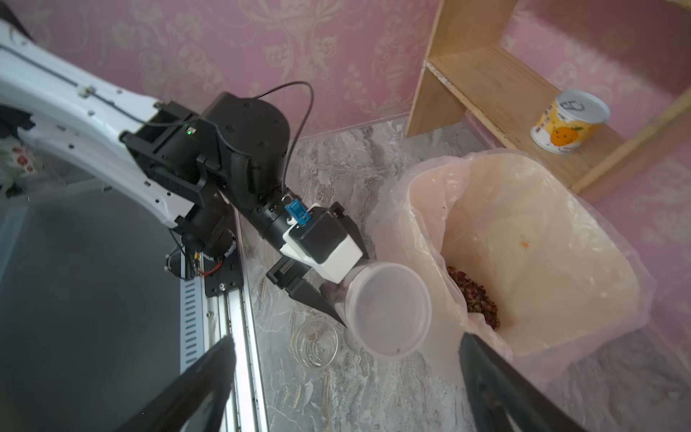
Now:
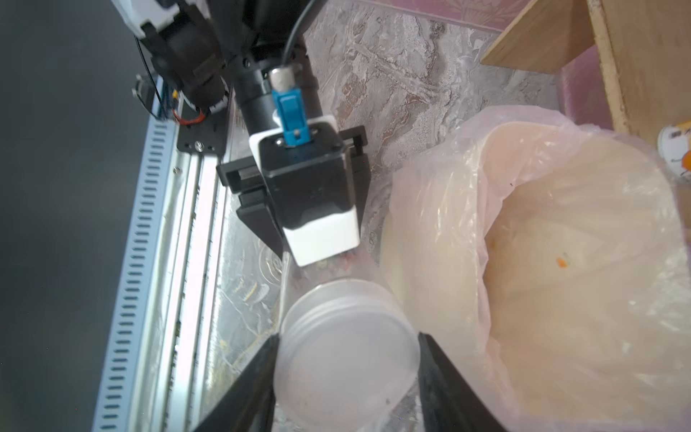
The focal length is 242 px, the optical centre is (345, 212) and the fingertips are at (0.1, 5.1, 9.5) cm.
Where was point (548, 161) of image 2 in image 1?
[458, 183]
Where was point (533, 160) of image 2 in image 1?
[449, 187]
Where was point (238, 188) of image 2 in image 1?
[282, 284]
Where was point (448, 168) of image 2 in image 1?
[396, 216]
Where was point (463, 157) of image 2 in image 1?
[401, 205]
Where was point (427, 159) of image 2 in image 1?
[383, 217]
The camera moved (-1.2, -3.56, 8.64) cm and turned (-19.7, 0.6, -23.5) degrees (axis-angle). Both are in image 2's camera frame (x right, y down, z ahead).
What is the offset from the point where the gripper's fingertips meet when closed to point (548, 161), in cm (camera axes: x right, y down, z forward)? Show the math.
In image 1: (458, 183)
Lens distortion: small
With the camera's turn undone = (458, 183) rotated by (19.7, -0.6, 23.5) degrees = (483, 147)
Disparity in x = 483 - 548 = -65 px
Pixels from centre = 483 - 345 = 138 px
Depth = (focal length * move right - pixels from centre * move ahead) / disparity = (242 * (-1.2) - 138 * 8.64) / (-65) = (-290.4 - 1192.32) / (-65) = -1482.72 / (-65) = 22.8 cm
Right of the camera: about 19.1 cm
Down from the camera: about -4.4 cm
Offset = (right, down, depth) - fingertips = (19.1, -4.4, 22.8) - (0.1, 5.1, 9.5) = (19.0, -9.5, 13.3) cm
Between the fingers? no
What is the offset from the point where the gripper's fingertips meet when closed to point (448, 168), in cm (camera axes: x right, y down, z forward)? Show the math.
In image 1: (396, 216)
Lens distortion: small
With the camera's turn undone = (396, 216) rotated by (19.7, -0.6, 23.5) degrees = (407, 153)
Disparity in x = 407 - 448 = -41 px
Pixels from centre = 407 - 345 = 62 px
Depth = (focal length * move right - pixels from centre * move ahead) / disparity = (242 * (-1.2) - 62 * 8.64) / (-41) = (-290.4 - 535.68) / (-41) = -826.08 / (-41) = 20.1 cm
Right of the camera: about 8.5 cm
Down from the camera: about -3.4 cm
Offset = (right, down, depth) - fingertips = (8.5, -3.4, 20.1) - (0.1, 5.1, 9.5) = (8.4, -8.5, 10.6) cm
Between the fingers? no
